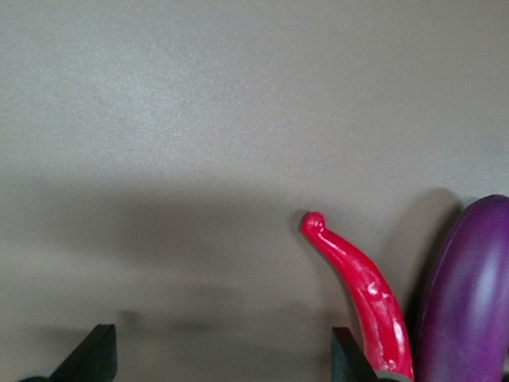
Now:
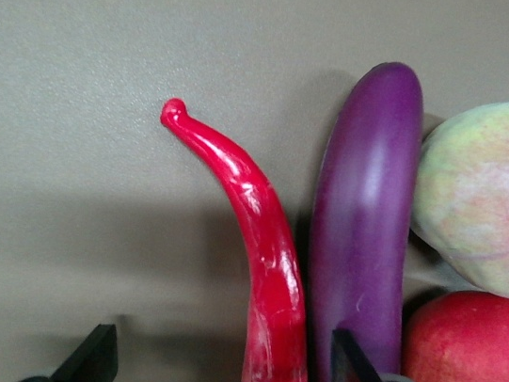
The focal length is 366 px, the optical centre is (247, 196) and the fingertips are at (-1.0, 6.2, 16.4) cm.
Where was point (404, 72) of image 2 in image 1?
out of view
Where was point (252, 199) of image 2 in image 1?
[380, 307]
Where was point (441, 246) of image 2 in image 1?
out of view
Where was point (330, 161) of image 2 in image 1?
[443, 274]
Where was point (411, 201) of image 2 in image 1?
out of view
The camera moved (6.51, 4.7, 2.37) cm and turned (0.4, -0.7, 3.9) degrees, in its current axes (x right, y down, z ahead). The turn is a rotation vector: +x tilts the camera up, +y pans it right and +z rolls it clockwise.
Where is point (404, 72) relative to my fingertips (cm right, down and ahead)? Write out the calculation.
Same point in image 1: out of view, so can't triangulate
Depth ≈ 14.6 cm
Right of the camera = (x − centre x) × depth / focal length = (404 − 247) × 14.6 / 366 = 6.3 cm
Down from the camera = (y − centre y) × depth / focal length = (72 − 196) × 14.6 / 366 = -4.9 cm
Offset = (right, down, depth) − fingertips = (6.3, -4.9, 14.6) − (-1.0, 6.2, 16.4) = (7.3, -11.1, -1.8) cm
Would closing now pinch that exact spot? no
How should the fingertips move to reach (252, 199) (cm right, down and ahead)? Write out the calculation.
Same point in image 1: (380, 307)
Lens distortion: small
Without the rotation = (380, 307) rotated by (-0.4, 0.7, -3.9) degrees = (393, 301)
Shift in x = 393 − 252 = 141 px
Pixels from centre = 393 − 247 = 146 px
Depth = (focal length × move right − pixels from centre × move ahead) / shift = (366 × 6.51 − 146 × 2.37) / 141 = (2382.66 − 346.02) / 141 = 2036.64 / 141 = 14.4 cm
Right of the camera = (x − centre x) × depth / focal length = (252 − 247) × 14.4 / 366 = 0.2 cm
Down from the camera = (y − centre y) × depth / focal length = (199 − 196) × 14.4 / 366 = 0.1 cm
Offset = (right, down, depth) − fingertips = (0.2, 0.1, 14.4) − (-1.0, 6.2, 16.4) = (1.2, -6.1, -2.0) cm
Would closing now pinch that exact spot? no
